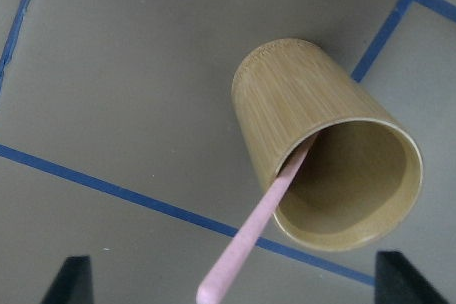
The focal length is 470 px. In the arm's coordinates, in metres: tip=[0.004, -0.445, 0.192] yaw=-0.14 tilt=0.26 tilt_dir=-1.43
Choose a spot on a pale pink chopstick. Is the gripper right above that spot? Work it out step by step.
Pale pink chopstick: at (215, 285)
Spot straight below the gripper: (230, 262)
Gap right in the image ≈ -0.006 m
Gap up in the image ≈ 0.001 m
Image right, in the arm's axes = (cos(yaw), sin(yaw)) = (cos(-0.14), sin(-0.14)) = (0.990, -0.140)
Image up, in the arm's axes = (-sin(yaw), cos(yaw)) = (0.140, 0.990)
Move = gap right · image right + gap up · image up = -0.006 · (0.990, -0.140) + 0.001 · (0.140, 0.990) = (-0.006, 0.002) m
Target = tip + move = (0.004, -0.445) + (-0.006, 0.002) = (-0.002, -0.443) m
Distance to move = √((-0.006)² + 0.002²) = 0.006 m
Lined up (within 0.02 m)? 0.006 < 0.02, so yes
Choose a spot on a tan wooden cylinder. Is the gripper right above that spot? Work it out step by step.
Tan wooden cylinder: at (355, 189)
Spot straight below the gripper: (230, 262)
Gap right in the image ≈ 0.089 m
Gap up in the image ≈ -0.040 m (as if seen from straight overhead; perspective puts the point's pixel above the landing spot)
Image right, in the arm's axes = (cos(yaw), sin(yaw)) = (cos(-0.14), sin(-0.14)) = (0.990, -0.140)
Image up, in the arm's axes = (-sin(yaw), cos(yaw)) = (0.140, 0.990)
Move = gap right · image right + gap up · image up = 0.089 · (0.990, -0.140) + (-0.040) · (0.140, 0.990) = (0.083, -0.052) m
Target = tip + move = (0.004, -0.445) + (0.083, -0.052) = (0.087, -0.497) m
Distance to move = √(0.083² + (-0.052)²) = 0.098 m
Lined up (within 0.02 m)? 0.098 ≥ 0.02, so no
